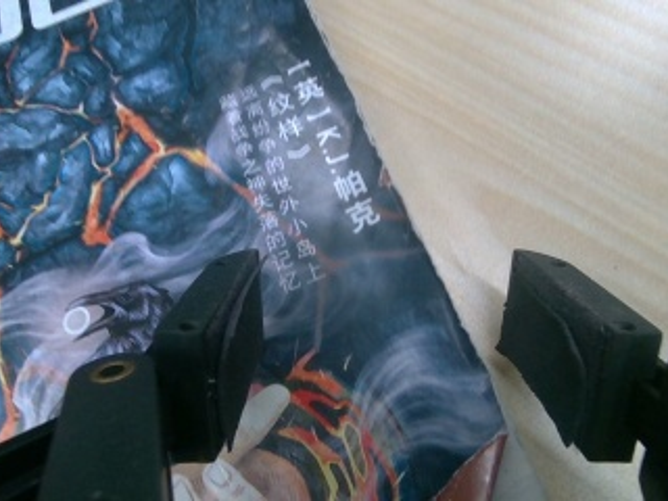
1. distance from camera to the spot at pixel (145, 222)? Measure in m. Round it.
Around 0.13 m.
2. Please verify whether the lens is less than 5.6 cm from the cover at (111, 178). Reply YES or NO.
NO
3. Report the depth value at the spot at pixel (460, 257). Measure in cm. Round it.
I'd say 12 cm.
